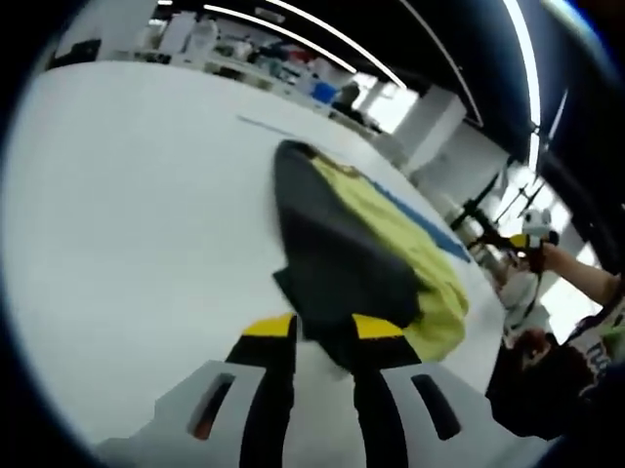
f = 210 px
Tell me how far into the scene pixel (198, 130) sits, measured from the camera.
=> 230 mm
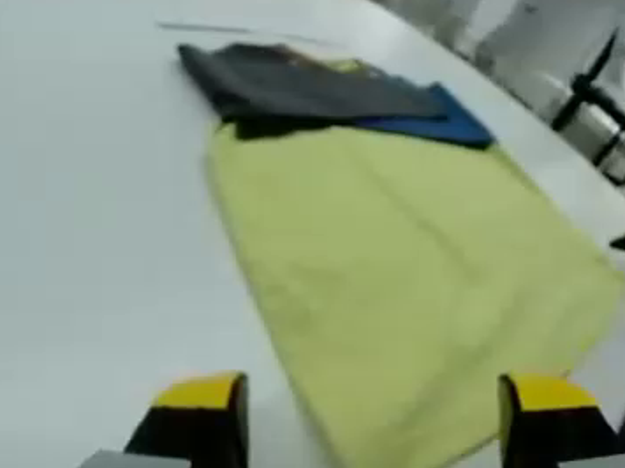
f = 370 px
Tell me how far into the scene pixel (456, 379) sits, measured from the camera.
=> 167 mm
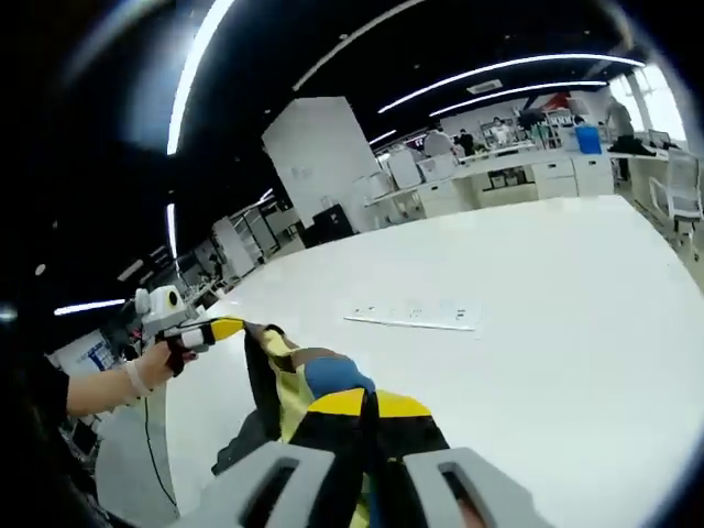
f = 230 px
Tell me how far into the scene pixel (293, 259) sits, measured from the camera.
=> 1461 mm
